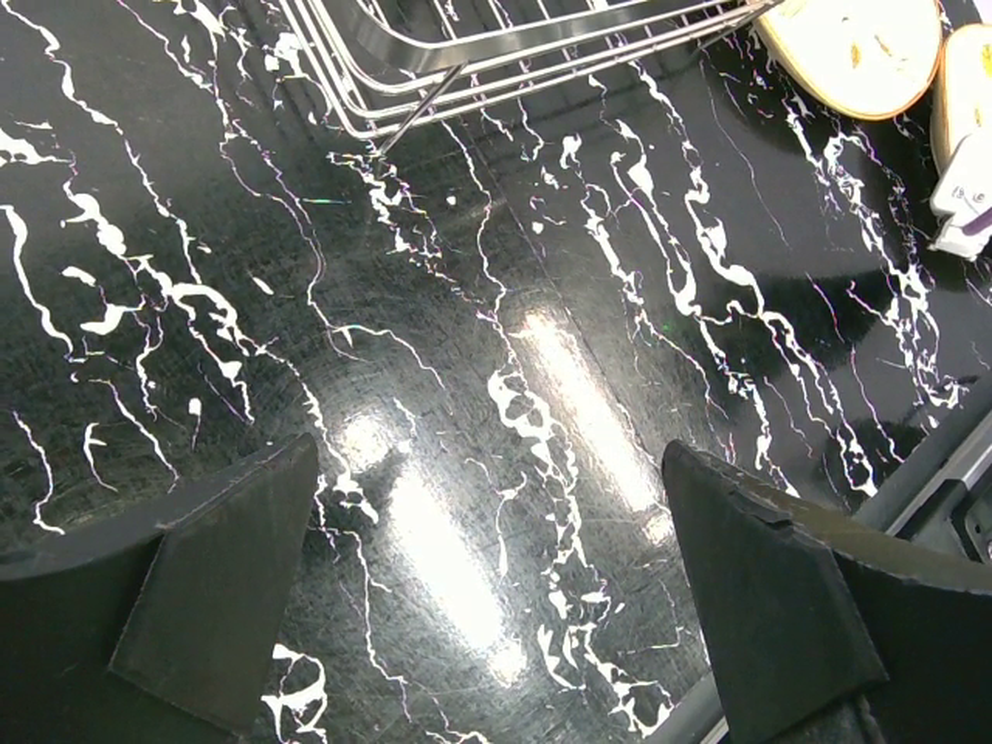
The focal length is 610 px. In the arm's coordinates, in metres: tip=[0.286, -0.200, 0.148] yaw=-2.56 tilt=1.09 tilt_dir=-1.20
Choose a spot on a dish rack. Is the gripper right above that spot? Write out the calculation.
Dish rack: pixel (400, 65)
Spot straight below the gripper: (377, 469)
Error right in the picture ≈ -0.020 m, after correcting for the viewing angle (in raw pixels, the point is right of the landing spot)
Error up in the picture ≈ 0.124 m
Picture right, in the arm's axes = (cos(yaw), sin(yaw)) = (cos(-2.56), sin(-2.56)) = (-0.836, -0.549)
Picture up, in the arm's axes = (-sin(yaw), cos(yaw)) = (0.549, -0.836)
Move = error right × picture right + error up × picture up = -0.020 × (-0.836, -0.549) + 0.124 × (0.549, -0.836) = (0.085, -0.093) m
Target = tip + move = (0.286, -0.200) + (0.085, -0.093) = (0.371, -0.293) m
Length of the move = √(0.085² + (-0.093)²) = 0.126 m
Lined up (within 0.02 m)? 0.126 ≥ 0.02, so no
